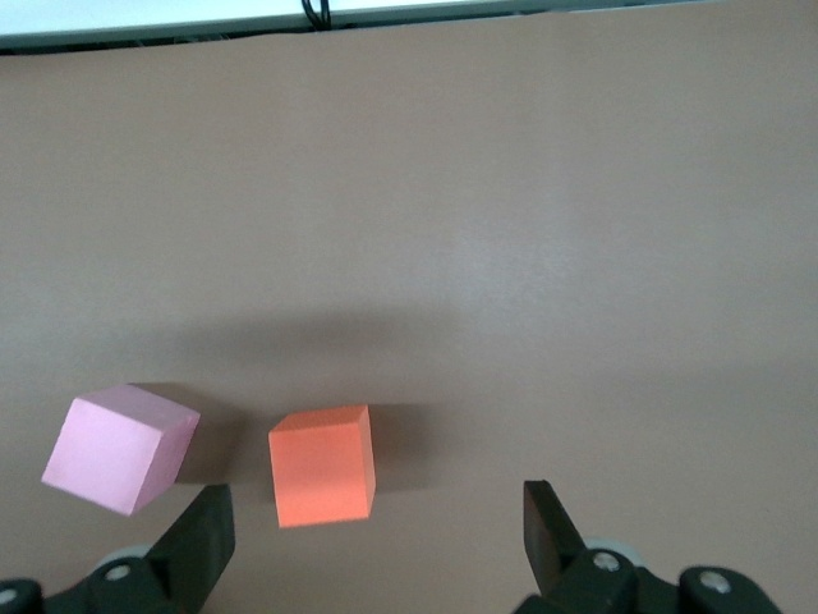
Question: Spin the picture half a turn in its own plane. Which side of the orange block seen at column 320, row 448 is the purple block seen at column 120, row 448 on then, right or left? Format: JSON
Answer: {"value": "right"}

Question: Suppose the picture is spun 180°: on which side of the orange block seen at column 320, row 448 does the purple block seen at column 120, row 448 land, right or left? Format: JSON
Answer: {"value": "right"}

